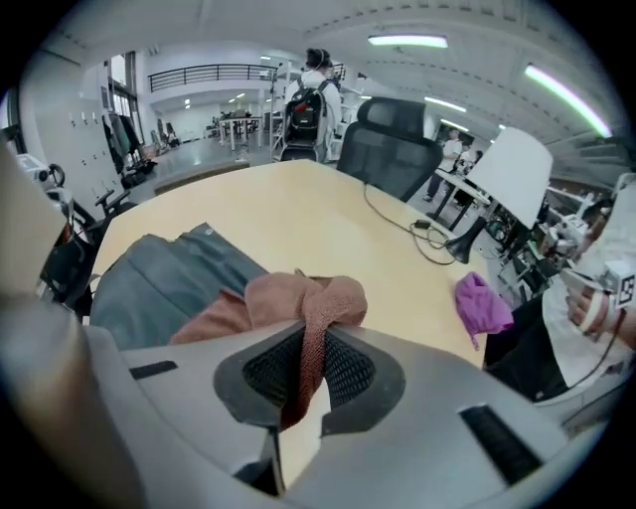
> Which is nearest the camera out of point x=217, y=192 and point x=276, y=268? Use a full sentence.
Between point x=217, y=192 and point x=276, y=268, the one that comes first in depth is point x=276, y=268.
> Depth reading at the cloth near x=309, y=327? I need it in centimeters. Use a full sentence.
Relative to the camera, the cloth near x=309, y=327 sits at a depth of 9.6 centimetres.
